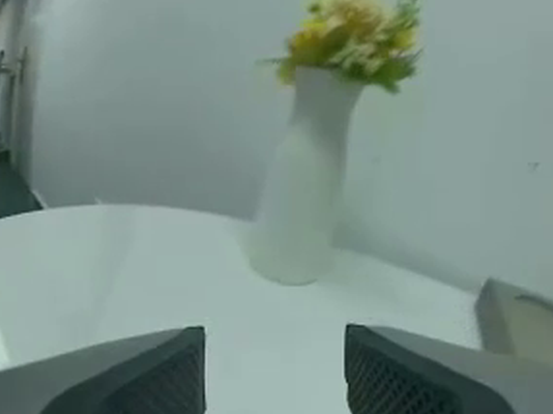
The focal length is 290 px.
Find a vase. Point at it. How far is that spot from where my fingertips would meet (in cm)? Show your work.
Where the fingertips would meet: at (300, 325), depth: about 11.0 cm
Vase: at (300, 206), depth: about 30.9 cm
Forward = object depth - fingertip depth = 30.9 - 11.0 = 19.9 cm
Right of the fingertips: about 1.3 cm
Down from the fingertips: about -3.8 cm
Total distance = sqrt(forward^2 + right^2 + down^2) = sqrt(19.9^2 + 1.3^2 + (-3.8)^2) = 20.3 cm
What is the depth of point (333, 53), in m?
0.25
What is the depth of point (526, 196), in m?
0.35
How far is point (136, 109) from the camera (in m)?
0.89
